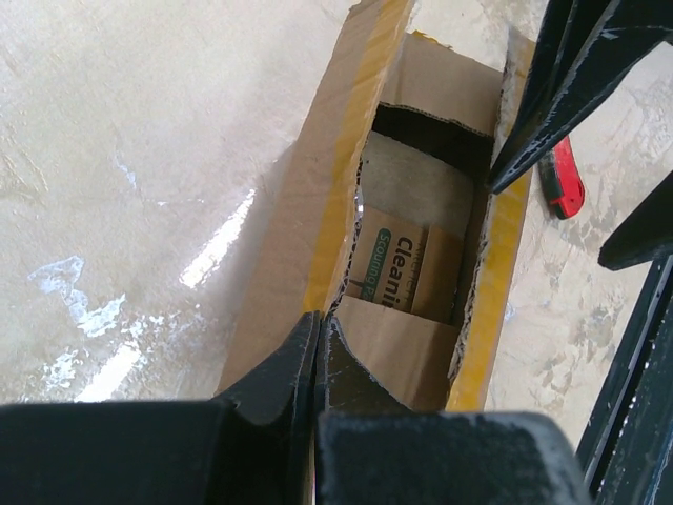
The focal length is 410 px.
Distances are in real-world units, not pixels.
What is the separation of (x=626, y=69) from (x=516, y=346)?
1.048ft

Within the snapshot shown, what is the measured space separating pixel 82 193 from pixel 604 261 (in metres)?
0.313

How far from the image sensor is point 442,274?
227 millimetres

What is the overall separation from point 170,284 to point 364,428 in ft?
0.944

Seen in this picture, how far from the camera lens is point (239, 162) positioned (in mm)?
319

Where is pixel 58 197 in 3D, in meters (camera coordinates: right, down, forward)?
(-0.193, -0.040, 0.274)

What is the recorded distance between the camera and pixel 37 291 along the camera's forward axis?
0.264 m

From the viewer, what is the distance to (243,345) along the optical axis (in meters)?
0.164

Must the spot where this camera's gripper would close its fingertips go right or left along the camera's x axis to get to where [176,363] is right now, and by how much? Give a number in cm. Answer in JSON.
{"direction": "left", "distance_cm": 10.9}

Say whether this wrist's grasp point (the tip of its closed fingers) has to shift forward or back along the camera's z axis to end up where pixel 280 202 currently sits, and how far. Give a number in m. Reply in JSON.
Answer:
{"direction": "forward", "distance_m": 0.031}

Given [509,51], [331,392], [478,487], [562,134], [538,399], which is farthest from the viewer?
[538,399]

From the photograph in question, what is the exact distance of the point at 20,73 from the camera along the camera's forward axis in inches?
10.82

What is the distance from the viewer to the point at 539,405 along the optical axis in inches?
15.42

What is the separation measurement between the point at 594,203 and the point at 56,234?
505mm

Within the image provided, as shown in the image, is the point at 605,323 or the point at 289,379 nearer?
the point at 289,379

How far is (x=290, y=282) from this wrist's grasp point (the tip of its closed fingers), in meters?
0.022

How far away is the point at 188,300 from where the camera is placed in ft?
0.966

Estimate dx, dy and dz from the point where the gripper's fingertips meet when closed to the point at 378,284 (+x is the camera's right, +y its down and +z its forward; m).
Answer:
(0.027, -0.009, 0.071)

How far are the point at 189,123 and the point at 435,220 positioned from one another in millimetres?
202

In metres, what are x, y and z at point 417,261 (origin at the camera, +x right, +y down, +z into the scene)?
(0.041, 0.003, 0.228)

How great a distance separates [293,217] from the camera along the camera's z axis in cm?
17.1

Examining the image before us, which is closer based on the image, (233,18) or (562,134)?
(562,134)

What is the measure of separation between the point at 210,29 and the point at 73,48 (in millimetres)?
99

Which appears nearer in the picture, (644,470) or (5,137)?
(5,137)

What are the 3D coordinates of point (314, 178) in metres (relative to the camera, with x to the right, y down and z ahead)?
(-0.012, -0.032, 0.169)

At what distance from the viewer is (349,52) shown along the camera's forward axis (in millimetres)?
189

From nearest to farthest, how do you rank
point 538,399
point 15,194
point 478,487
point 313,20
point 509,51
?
1. point 478,487
2. point 509,51
3. point 15,194
4. point 313,20
5. point 538,399
